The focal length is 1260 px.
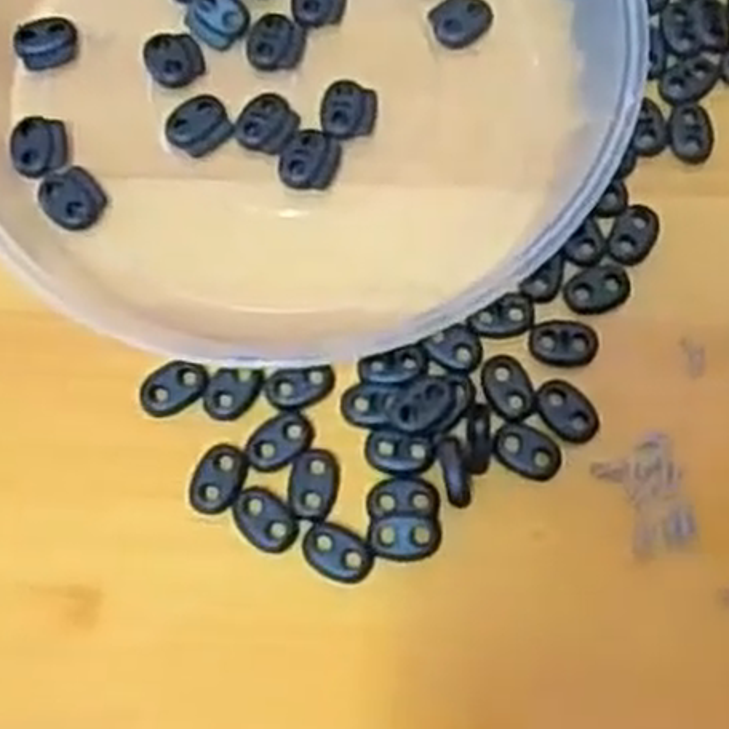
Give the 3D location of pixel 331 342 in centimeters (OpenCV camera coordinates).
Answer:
(-1.1, -0.7, 40.7)

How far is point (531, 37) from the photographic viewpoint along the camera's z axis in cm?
43.7

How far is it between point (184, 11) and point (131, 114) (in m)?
0.042

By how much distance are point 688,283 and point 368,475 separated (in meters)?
0.123

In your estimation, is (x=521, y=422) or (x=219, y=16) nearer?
(x=521, y=422)

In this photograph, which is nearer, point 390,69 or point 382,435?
point 382,435

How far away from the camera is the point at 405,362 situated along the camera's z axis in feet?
1.326

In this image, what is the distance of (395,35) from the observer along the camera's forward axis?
43.9 centimetres

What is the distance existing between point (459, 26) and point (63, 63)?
0.141 meters

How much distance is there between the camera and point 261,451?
39.7 cm

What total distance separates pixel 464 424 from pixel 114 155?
0.496 feet

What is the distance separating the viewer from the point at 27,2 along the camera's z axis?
442 mm

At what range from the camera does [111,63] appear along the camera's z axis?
1.437ft

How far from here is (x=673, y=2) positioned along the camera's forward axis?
0.439 metres

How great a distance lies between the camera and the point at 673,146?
16.70 inches

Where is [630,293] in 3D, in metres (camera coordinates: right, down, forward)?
(0.088, -0.023, 0.412)

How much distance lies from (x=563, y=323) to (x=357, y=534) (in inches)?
3.74

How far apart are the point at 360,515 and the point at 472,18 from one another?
0.586 feet

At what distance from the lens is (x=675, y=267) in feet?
1.355

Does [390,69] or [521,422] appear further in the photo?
[390,69]

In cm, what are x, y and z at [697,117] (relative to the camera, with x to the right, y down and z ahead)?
(11.5, -8.5, 42.4)
